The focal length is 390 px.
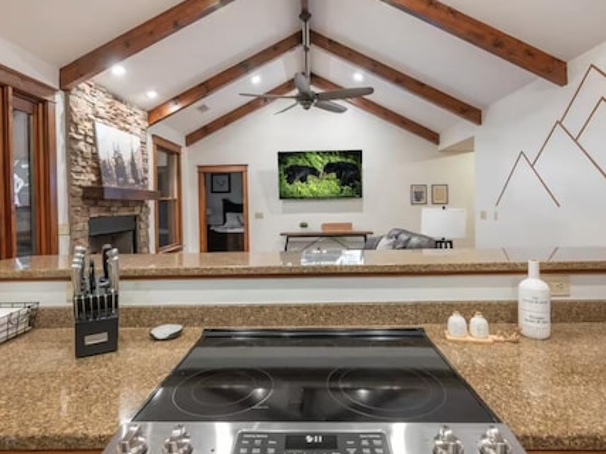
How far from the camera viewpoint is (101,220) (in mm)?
4311

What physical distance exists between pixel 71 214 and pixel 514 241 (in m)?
4.82

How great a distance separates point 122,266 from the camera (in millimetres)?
1441

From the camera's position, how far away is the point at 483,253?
1.54 m

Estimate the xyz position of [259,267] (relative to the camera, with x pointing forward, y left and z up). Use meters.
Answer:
(1.35, 0.15, -0.14)

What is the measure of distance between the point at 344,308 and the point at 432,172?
247 inches

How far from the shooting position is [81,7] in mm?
2907

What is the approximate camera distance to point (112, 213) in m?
4.55

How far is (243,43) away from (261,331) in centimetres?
426

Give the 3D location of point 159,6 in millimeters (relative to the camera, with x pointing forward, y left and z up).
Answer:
(3314, 1272, 1969)

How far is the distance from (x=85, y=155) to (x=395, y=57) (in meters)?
3.73

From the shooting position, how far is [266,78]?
239 inches

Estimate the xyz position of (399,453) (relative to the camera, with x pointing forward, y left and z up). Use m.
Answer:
(0.70, -0.17, -0.39)

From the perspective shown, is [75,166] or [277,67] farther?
[277,67]

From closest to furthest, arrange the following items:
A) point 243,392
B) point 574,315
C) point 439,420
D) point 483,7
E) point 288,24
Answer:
1. point 439,420
2. point 243,392
3. point 574,315
4. point 483,7
5. point 288,24

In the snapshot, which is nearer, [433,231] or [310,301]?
[310,301]

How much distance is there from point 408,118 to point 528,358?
6334mm

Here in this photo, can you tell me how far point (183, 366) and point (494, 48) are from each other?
143 inches

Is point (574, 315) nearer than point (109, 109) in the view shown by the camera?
Yes

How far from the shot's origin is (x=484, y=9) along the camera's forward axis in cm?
312

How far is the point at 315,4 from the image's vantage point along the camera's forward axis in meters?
4.14

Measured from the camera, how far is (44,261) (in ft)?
5.30

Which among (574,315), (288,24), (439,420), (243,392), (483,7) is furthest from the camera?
(288,24)
